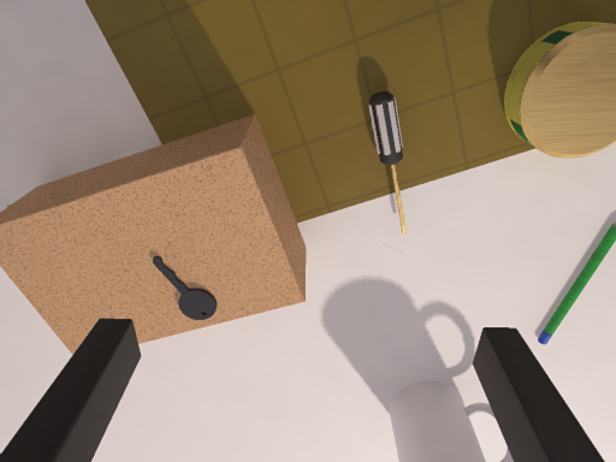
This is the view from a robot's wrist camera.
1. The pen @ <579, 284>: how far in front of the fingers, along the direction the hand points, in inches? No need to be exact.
9 inches
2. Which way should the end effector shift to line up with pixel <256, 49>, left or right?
left
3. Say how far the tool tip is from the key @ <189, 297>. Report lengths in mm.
193 millimetres
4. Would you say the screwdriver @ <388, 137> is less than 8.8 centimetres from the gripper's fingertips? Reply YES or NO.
NO
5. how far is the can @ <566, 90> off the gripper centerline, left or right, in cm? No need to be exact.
16 centimetres right
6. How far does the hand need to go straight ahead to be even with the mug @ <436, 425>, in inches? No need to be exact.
7 inches
